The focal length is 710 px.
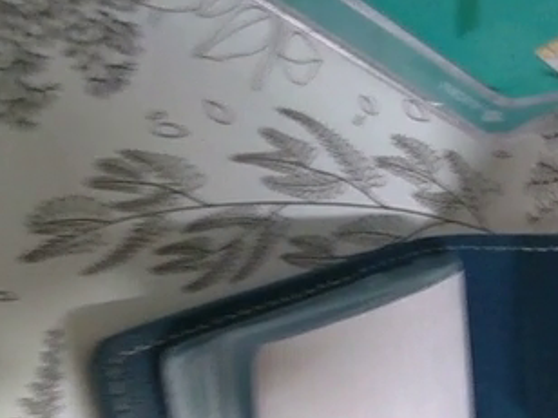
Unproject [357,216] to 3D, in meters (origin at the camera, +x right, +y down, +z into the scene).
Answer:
(0.017, 0.002, 0.149)

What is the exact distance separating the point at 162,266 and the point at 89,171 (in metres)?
0.021

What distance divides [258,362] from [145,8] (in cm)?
6.4

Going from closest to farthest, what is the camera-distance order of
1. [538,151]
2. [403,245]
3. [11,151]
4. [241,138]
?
[11,151] < [241,138] < [403,245] < [538,151]

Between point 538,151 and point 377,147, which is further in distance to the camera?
point 538,151

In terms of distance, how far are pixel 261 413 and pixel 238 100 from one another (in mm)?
57

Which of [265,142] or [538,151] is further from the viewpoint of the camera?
[538,151]

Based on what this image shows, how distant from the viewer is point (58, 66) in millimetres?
117

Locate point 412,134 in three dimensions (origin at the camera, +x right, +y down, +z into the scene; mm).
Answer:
(29, -16, 155)

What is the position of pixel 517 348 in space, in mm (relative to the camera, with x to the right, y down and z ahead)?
(56, 33, 162)

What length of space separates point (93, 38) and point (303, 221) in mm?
52

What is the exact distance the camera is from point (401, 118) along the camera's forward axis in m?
0.154

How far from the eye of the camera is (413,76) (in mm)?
150

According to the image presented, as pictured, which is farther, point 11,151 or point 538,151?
point 538,151

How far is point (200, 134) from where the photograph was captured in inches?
5.11

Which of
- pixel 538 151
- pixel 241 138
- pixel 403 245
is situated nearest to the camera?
pixel 241 138

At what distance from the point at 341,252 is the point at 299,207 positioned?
0.047ft

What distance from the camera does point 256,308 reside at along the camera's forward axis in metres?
0.135

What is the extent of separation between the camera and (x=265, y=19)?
13.5 cm

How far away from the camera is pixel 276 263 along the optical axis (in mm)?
140

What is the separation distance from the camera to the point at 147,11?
0.406 ft

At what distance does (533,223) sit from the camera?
0.586 ft
